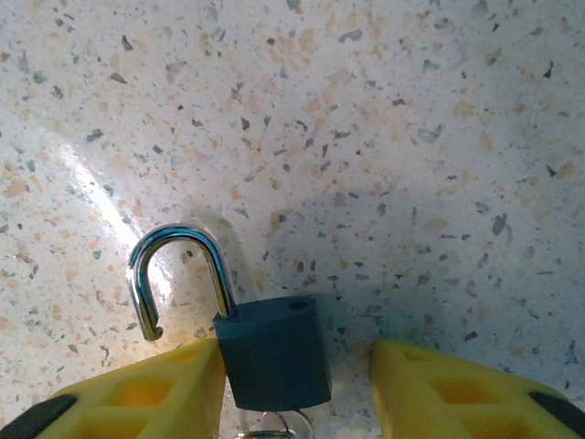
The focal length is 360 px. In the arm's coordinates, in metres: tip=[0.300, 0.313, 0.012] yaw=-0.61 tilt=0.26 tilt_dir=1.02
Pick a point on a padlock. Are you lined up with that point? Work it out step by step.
Padlock: pixel (274, 352)
Where the gripper would land: (299, 356)
Error right in the picture: about -0.005 m
Error up in the picture: about 0.009 m
Picture right, in the arm's axes = (cos(yaw), sin(yaw)) = (cos(-0.61), sin(-0.61)) = (0.820, -0.573)
Picture up, in the arm's axes = (-sin(yaw), cos(yaw)) = (0.573, 0.820)
Move = error right * picture right + error up * picture up = -0.005 * (0.820, -0.573) + 0.009 * (0.573, 0.820) = (0.001, 0.010) m
Goal = tip + move = (0.300, 0.313) + (0.001, 0.010) = (0.301, 0.323) m
Distance to move = sqrt(0.001^2 + 0.010^2) = 0.010 m
Lined up (within 0.02 m)? 0.010 < 0.02, so yes
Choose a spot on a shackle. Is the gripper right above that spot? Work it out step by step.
Shackle: pixel (178, 274)
Where the gripper would land: (299, 356)
Error right in the picture: about -0.030 m
Error up in the picture: about 0.023 m
Picture right, in the arm's axes = (cos(yaw), sin(yaw)) = (cos(-0.61), sin(-0.61)) = (0.820, -0.573)
Picture up, in the arm's axes = (-sin(yaw), cos(yaw)) = (0.573, 0.820)
Move = error right * picture right + error up * picture up = -0.030 * (0.820, -0.573) + 0.023 * (0.573, 0.820) = (-0.011, 0.036) m
Goal = tip + move = (0.300, 0.313) + (-0.011, 0.036) = (0.289, 0.349) m
Distance to move = sqrt((-0.011)^2 + 0.036^2) = 0.038 m
Lined up (within 0.02 m)? 0.038 >= 0.02, so no
